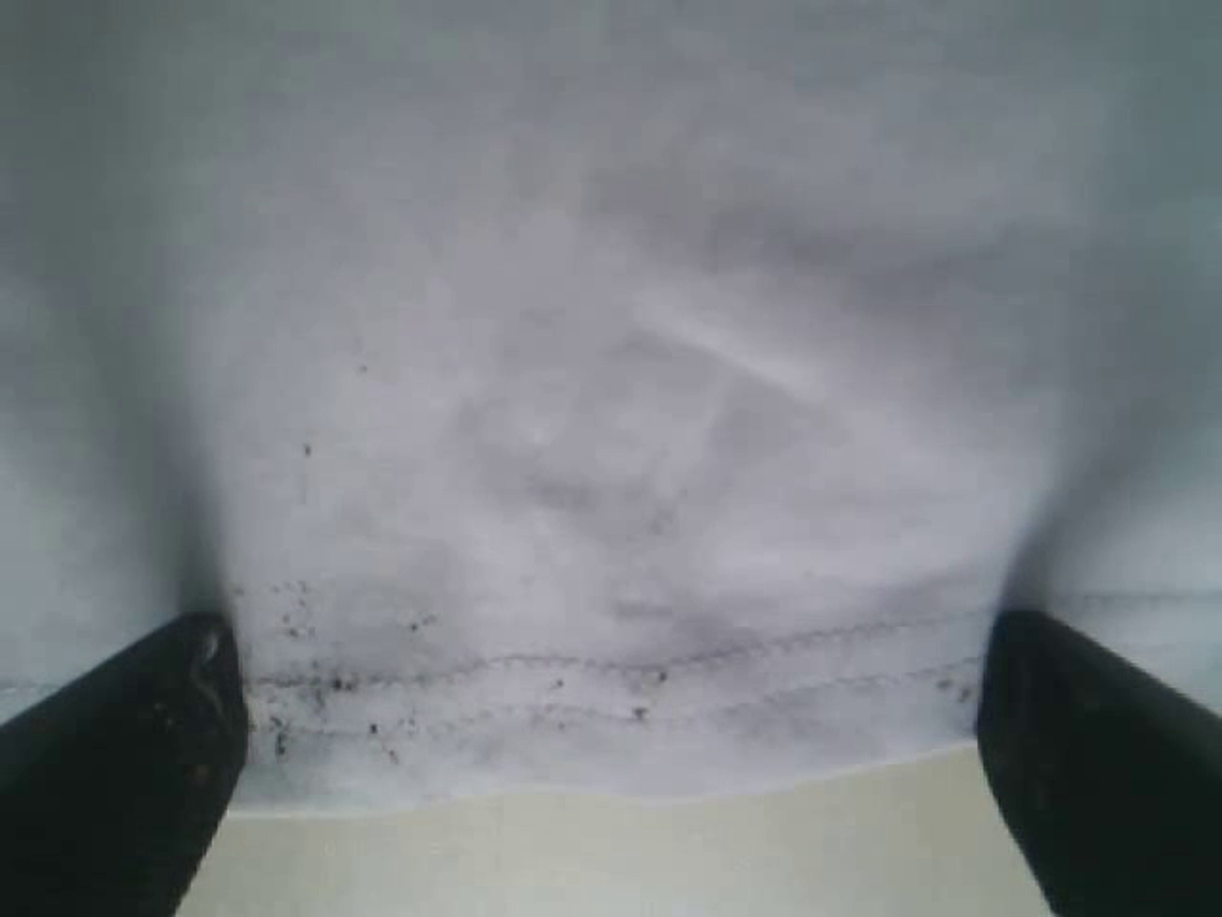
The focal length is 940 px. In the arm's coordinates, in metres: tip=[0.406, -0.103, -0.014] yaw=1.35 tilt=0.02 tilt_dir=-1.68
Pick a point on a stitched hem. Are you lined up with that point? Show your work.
Stitched hem: pixel (613, 688)
Where the gripper would land: (620, 655)
Offset right in the image ≈ -0.001 m
Offset up in the image ≈ -0.005 m
Image right, in the arm's axes = (cos(yaw), sin(yaw)) = (cos(1.35), sin(1.35)) = (0.219, 0.976)
Image up, in the arm's axes = (-sin(yaw), cos(yaw)) = (-0.976, 0.219)
Move = offset right × image right + offset up × image up = -0.001 × (0.219, 0.976) + (-0.005) × (-0.976, 0.219) = (0.005, -0.002) m
Target = tip + move = (0.406, -0.103) + (0.005, -0.002) = (0.411, -0.105) m
Length of the move = √(0.005² + (-0.002)²) = 0.005 m
Lined up (within 0.02 m)? 0.005 < 0.02, so yes
